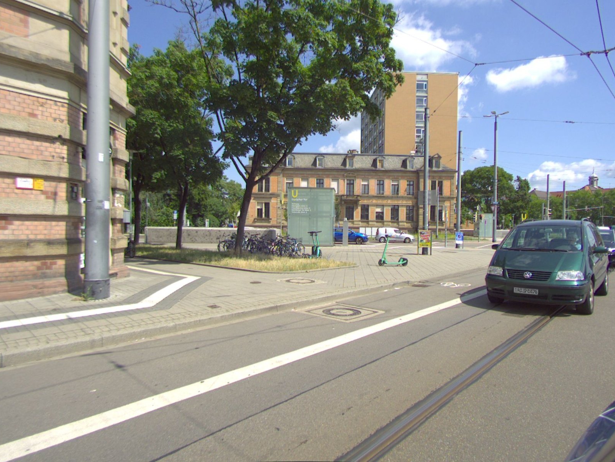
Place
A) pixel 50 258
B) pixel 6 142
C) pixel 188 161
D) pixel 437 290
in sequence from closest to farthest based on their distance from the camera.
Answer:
1. pixel 6 142
2. pixel 50 258
3. pixel 437 290
4. pixel 188 161

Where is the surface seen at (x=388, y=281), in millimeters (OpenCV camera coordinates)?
(2192, 1298, 10278)

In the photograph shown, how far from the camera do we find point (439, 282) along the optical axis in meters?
10.8

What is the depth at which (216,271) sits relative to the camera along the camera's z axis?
1155 centimetres

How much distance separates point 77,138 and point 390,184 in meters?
61.3

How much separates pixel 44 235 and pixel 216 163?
13.3 m

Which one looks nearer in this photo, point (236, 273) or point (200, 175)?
point (236, 273)

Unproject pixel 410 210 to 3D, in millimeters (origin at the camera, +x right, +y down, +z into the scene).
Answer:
(17680, -3492, 65707)

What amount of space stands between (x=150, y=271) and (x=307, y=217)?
17.3 m

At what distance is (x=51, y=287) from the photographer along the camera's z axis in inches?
266

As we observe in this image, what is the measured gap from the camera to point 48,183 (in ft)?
22.2

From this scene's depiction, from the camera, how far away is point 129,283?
26.4ft

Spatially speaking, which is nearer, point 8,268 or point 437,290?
point 8,268

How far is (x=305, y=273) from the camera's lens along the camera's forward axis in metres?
11.6

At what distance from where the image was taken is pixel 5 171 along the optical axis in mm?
6294

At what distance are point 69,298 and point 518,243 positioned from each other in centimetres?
953

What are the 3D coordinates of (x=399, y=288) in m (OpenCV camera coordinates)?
(2.36, 1.40, 9.79)

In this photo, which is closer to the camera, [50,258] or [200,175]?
[50,258]

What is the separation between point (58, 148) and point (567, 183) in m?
85.1

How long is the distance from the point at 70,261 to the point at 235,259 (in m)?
6.98

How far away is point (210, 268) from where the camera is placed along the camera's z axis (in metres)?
12.7

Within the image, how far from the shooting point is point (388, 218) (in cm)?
6533

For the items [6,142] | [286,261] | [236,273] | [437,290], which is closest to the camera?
[6,142]
